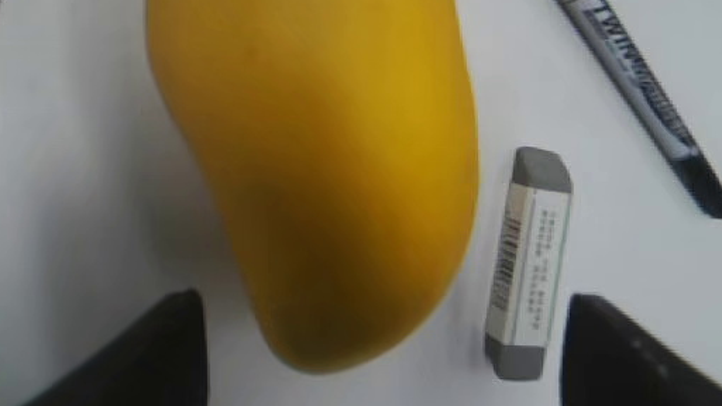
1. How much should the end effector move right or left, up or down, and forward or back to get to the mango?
Left by 0.013 meters, then up by 0.048 meters, then forward by 0.011 meters
